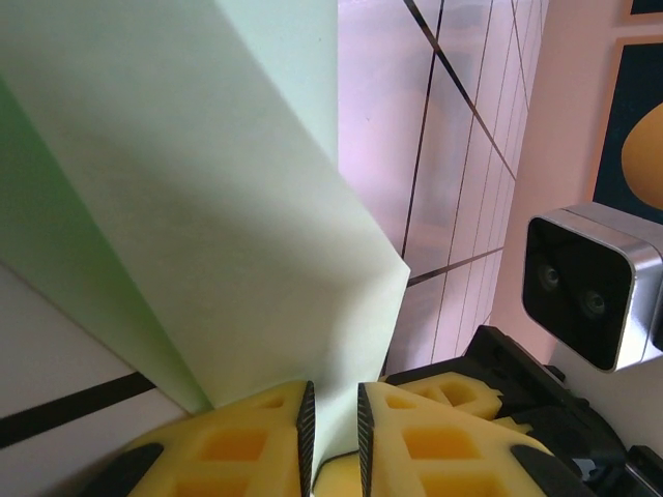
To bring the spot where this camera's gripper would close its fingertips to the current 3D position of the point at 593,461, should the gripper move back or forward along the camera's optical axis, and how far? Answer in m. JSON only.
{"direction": "forward", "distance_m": 0.024}

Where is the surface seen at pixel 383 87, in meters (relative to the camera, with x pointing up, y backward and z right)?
(0.051, -0.127, 0.017)

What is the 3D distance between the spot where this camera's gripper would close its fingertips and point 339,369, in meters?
0.02

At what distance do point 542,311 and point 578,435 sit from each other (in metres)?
0.04

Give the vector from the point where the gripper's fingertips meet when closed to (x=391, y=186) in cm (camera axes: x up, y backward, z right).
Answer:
(5.7, -5.4, 2.1)

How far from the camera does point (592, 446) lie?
0.397 ft

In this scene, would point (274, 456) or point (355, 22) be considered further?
point (355, 22)

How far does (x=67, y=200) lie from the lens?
0.164 feet

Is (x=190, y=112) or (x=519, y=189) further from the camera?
(x=519, y=189)

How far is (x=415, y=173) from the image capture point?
0.17m

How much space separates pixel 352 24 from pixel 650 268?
100mm

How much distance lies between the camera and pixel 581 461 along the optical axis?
0.383ft

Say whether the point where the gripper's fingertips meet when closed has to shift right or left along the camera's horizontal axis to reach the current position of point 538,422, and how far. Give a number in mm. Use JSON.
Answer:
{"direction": "right", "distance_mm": 65}

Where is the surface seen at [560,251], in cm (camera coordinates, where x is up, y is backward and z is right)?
(0.0, -13.1, 7.4)

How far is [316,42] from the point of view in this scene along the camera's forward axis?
0.09 metres

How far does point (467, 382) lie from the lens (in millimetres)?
146

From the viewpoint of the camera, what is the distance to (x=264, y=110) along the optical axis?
0.08 metres

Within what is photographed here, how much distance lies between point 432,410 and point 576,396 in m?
0.11

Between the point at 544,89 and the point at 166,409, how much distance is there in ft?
2.43

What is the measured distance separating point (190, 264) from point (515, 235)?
0.69 metres

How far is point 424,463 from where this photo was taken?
0.197ft

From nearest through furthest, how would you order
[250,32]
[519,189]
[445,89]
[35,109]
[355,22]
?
[35,109] → [250,32] → [355,22] → [445,89] → [519,189]

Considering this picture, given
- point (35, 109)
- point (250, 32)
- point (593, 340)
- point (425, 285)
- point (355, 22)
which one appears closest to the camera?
point (35, 109)

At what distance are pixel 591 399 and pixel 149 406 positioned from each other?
0.15 m

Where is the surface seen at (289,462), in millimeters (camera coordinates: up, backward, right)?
(-33, -64, -6)

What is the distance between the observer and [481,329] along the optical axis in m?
0.18

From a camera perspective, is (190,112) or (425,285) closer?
(190,112)
